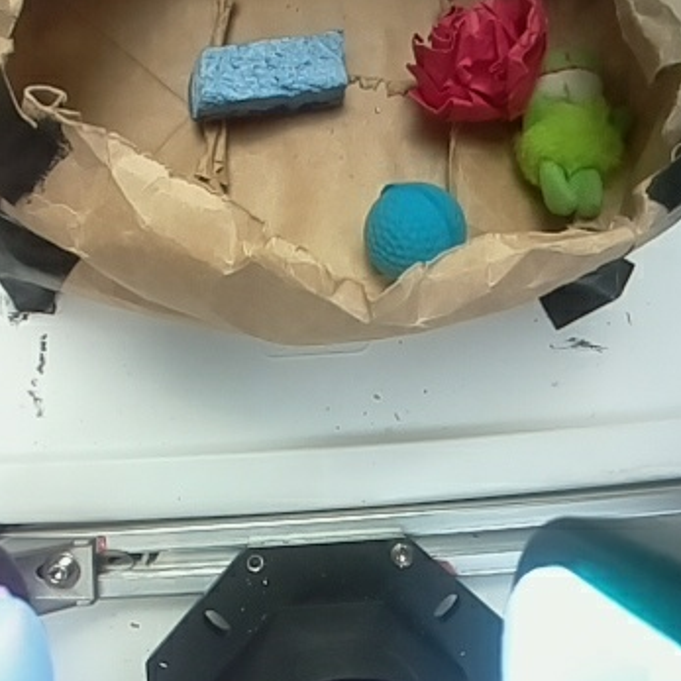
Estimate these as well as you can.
how wide would u say the sponge at column 271, row 77 is
Answer:
approx. 3.0 centimeters
Compute the depth of the bag at column 205, row 256 in camera coordinates.
Answer:
approx. 16.5 centimeters
What would the sponge at column 271, row 77 measure tip to tip?
Answer:
approx. 6.7 centimeters
